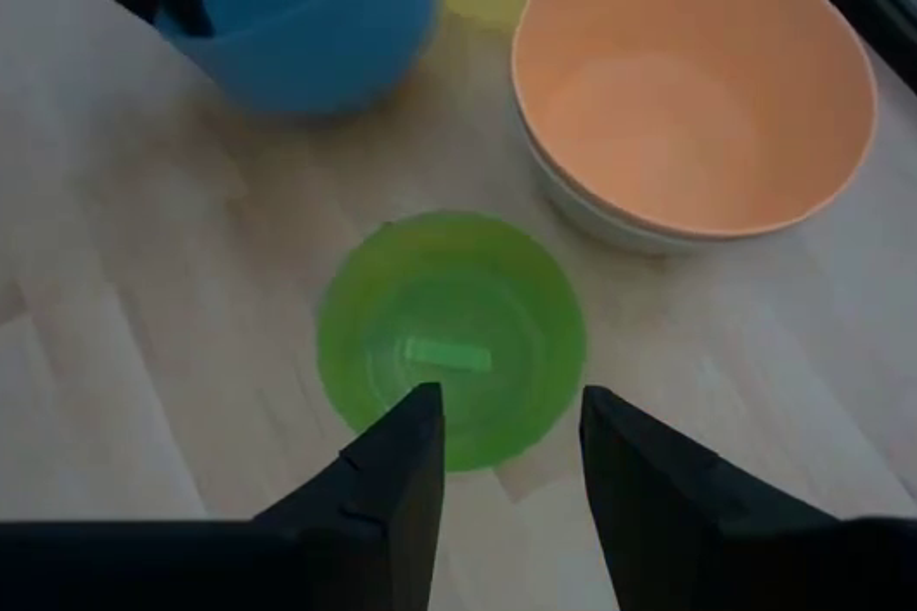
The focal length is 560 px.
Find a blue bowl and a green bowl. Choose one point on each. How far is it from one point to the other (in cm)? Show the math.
Blue bowl: at (305, 57), depth ≈ 25.3 cm
Green bowl: at (452, 310), depth ≈ 29.3 cm
Gap in the image plane ≈ 13.3 cm
Depth gap = 29.3 - 25.3 = 4.0 cm
Distance = sqrt(gap in the image plane^2 + depth gap^2) = sqrt(13.3^2 + 4.0^2) = 13.9 cm
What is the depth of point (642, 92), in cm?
32.2
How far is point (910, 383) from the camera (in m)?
0.292
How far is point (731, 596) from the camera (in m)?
0.054
